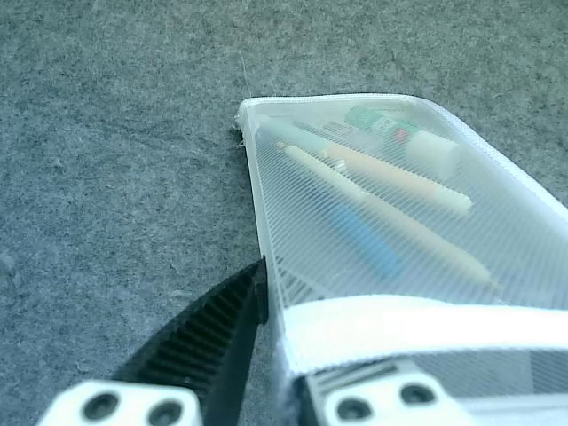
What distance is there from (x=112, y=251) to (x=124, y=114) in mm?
89

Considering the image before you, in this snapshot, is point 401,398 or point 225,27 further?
point 225,27

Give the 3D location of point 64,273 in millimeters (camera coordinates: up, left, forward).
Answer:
(-38, 140, 254)

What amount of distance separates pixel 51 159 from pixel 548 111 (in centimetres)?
33.0

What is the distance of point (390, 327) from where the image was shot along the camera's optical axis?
0.094m

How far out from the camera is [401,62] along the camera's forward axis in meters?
0.272

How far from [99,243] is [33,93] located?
108mm

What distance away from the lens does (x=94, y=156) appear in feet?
0.854

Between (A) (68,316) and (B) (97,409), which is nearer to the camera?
(B) (97,409)

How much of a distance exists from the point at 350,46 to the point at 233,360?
23.6 centimetres

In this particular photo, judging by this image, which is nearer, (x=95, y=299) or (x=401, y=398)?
(x=401, y=398)

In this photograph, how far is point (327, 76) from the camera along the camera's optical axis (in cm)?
27.0

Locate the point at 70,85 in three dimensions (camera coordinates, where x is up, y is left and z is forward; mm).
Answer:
(84, 141, 263)

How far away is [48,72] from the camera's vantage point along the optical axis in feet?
0.865

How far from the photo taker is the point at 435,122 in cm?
24.7

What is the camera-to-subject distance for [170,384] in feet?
0.268

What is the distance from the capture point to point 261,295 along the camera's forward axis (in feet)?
0.401
